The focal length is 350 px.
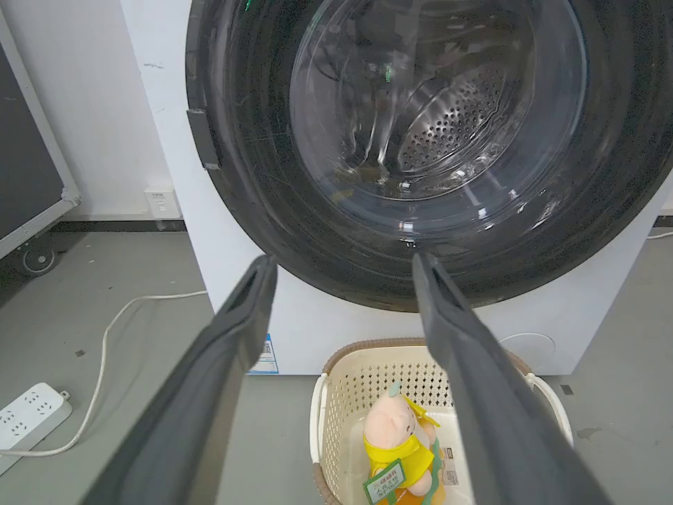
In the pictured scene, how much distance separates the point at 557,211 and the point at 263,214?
33.6 cm

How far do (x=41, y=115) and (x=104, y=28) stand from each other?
29.6cm

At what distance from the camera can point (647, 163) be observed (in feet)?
1.05

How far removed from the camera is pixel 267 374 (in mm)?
668

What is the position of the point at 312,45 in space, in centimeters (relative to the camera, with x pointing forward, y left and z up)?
(34.5, 2.5, 21.2)

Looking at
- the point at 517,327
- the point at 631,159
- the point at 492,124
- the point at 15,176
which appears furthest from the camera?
the point at 15,176

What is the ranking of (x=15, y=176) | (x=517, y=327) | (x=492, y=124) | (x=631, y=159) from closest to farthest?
(x=631, y=159) → (x=492, y=124) → (x=517, y=327) → (x=15, y=176)

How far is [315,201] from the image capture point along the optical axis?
1.363ft

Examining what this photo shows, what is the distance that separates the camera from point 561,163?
0.37 metres

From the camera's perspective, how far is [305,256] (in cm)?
42.5

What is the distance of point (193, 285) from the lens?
91.6 centimetres

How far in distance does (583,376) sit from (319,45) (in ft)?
2.35

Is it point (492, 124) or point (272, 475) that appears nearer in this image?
point (492, 124)

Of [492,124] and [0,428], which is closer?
[492,124]

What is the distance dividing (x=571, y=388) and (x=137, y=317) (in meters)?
0.94

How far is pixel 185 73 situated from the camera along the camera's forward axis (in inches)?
12.44

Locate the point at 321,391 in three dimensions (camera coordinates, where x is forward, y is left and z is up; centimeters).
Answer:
(46.4, 2.0, -18.5)

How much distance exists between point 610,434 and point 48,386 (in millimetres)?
1002

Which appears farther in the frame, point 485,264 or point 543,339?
point 543,339

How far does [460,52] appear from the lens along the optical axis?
1.174 ft

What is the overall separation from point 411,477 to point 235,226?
380 mm

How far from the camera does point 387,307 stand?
45.7 cm

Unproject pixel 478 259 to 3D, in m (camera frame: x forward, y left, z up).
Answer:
(0.412, -0.173, -0.009)
